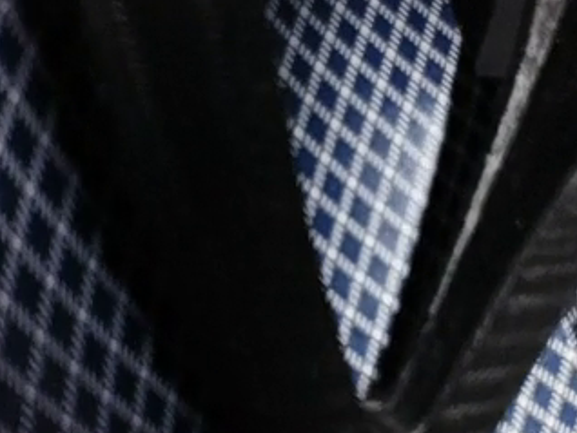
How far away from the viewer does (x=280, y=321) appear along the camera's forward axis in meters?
0.048

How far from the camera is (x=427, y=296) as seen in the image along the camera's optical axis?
0.187 ft

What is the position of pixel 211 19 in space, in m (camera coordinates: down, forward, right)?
(-0.012, 0.037, -0.005)

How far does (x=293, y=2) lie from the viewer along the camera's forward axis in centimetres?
6.6

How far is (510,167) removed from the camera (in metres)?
0.054

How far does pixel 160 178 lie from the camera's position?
0.139 ft

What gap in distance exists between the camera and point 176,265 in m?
0.047

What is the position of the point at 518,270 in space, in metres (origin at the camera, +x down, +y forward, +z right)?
(0.005, 0.051, 0.020)

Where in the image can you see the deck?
(55, 363)

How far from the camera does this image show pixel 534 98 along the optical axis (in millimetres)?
53

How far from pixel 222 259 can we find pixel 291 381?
0.012 metres

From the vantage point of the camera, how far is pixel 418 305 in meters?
0.058

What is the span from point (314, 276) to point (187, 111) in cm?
1.6

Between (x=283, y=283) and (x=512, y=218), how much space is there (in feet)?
0.069
